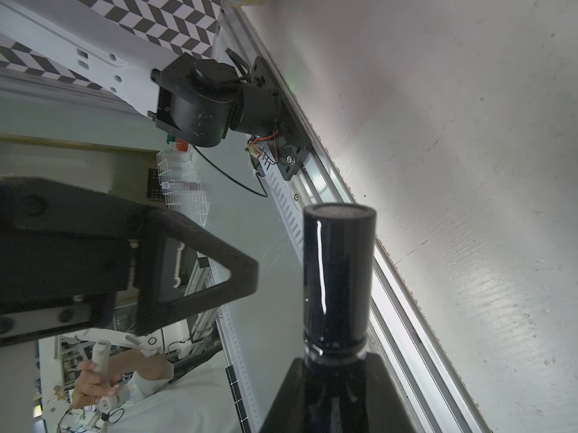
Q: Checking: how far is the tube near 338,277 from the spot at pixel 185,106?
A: 27.6 centimeters
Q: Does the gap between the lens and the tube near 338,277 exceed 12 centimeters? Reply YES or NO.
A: NO
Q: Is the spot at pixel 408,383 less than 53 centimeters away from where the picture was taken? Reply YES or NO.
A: YES
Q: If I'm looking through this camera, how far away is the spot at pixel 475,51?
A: 17.2 centimeters
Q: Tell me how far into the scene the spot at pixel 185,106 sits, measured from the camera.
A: 28.3 centimeters
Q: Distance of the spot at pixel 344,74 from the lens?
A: 27.7 centimeters
